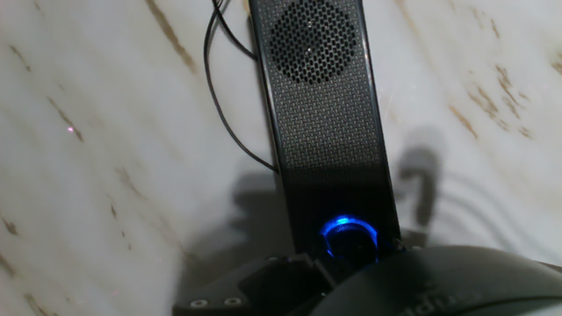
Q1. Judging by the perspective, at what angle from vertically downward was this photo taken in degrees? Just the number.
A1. 5

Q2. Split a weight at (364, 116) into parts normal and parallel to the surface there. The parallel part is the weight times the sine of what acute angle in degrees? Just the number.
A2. 3

